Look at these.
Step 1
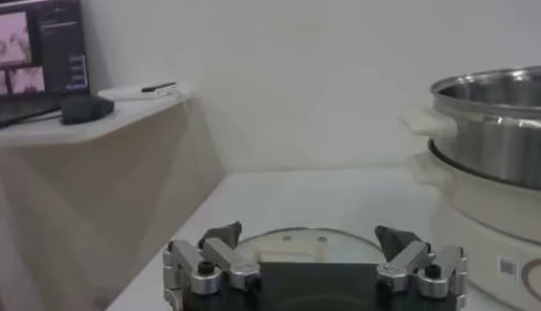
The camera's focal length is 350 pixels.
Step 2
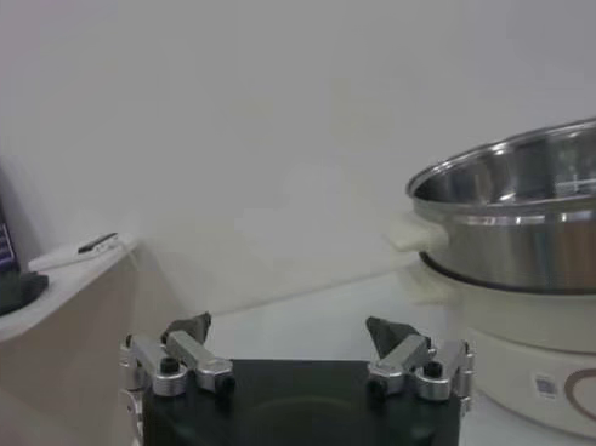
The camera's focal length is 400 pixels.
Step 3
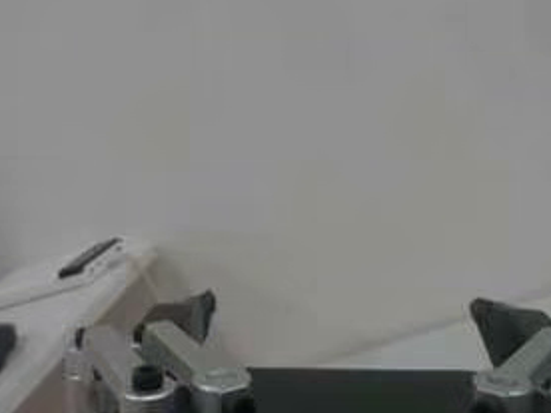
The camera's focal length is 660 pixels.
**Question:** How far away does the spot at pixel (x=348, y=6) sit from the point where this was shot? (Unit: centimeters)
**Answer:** 67.9cm.

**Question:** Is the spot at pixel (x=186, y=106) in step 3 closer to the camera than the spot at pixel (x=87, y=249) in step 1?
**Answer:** Yep.

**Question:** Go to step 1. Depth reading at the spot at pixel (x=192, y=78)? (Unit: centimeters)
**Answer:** 81.7cm.

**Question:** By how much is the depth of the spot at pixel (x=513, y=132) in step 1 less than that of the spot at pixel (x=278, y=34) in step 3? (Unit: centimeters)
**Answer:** 41.4cm.

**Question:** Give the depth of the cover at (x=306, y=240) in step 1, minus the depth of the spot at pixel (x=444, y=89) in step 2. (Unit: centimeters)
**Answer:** -14.2cm.

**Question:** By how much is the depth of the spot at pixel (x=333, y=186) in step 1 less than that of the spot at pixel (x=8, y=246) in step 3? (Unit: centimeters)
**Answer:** 14.6cm.

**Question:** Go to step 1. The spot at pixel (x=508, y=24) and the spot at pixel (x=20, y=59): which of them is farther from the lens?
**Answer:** The spot at pixel (x=20, y=59).

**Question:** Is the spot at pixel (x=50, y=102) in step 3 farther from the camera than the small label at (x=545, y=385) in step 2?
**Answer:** Yep.

